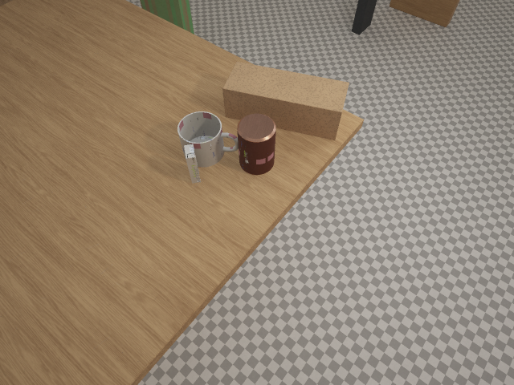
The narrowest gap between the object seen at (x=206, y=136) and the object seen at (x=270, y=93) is 6.8 centimeters.
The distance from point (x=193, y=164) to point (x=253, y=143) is 12.3 centimeters.
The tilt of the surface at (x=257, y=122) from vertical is 90°.
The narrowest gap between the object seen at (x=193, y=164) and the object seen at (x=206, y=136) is 0.6 centimeters.
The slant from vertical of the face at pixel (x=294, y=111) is 0°.
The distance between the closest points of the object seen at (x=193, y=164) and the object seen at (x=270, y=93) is 16.1 centimeters.
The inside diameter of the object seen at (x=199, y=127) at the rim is 8.4 centimeters.
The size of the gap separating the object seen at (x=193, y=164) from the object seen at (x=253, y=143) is 8.7 centimeters.
